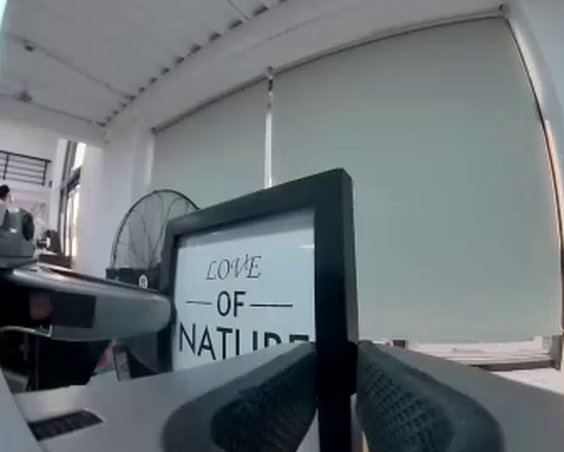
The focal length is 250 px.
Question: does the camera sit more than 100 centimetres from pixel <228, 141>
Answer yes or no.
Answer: Yes.

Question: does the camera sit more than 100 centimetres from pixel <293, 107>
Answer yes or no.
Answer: Yes.

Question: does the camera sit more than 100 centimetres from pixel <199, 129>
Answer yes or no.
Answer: Yes.

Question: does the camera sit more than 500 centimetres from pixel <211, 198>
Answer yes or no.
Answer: No.

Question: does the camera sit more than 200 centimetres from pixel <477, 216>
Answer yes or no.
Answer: No.

